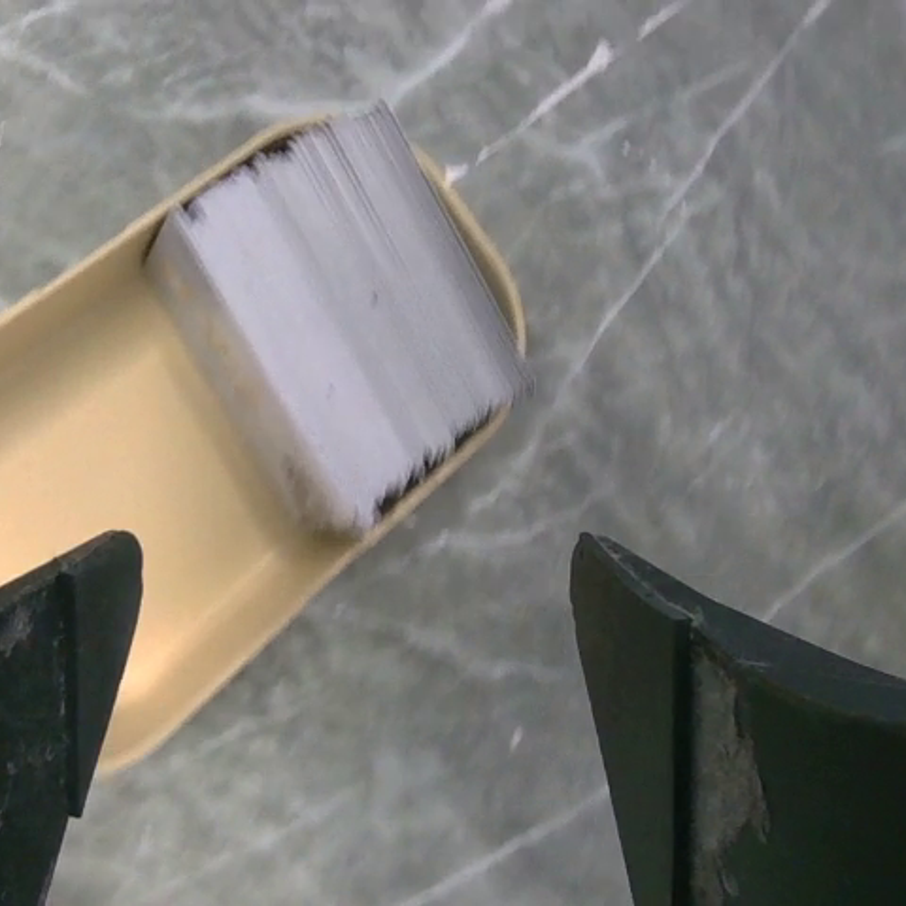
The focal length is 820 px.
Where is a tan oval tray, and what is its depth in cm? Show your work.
Location: (50, 438)
Edge pixels: (14, 306), (253, 655)
Apparent span = √((253 - 14)² + (655 - 306)²) = 423 px
Physical span ≈ 11.3 cm
Depth = focal length · physical span / apparent span = 820 · 11.3 / 423 = 21.9 cm
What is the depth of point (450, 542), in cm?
27.6
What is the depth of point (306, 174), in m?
0.199
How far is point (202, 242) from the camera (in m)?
0.189
